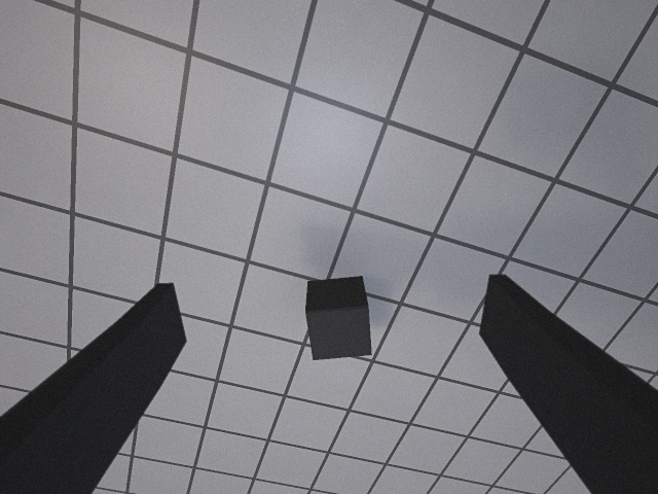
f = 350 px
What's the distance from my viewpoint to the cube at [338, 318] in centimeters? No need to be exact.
Approximately 17 centimetres.
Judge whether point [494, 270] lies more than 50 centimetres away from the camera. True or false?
false
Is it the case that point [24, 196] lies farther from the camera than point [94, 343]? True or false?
true
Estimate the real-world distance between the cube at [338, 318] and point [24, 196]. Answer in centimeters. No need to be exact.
I'd say 17 centimetres.
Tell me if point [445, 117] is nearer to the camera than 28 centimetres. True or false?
true
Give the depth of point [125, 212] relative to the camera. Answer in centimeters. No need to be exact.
Its depth is about 18 centimetres.
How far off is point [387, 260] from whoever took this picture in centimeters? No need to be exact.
19 centimetres, roughly.
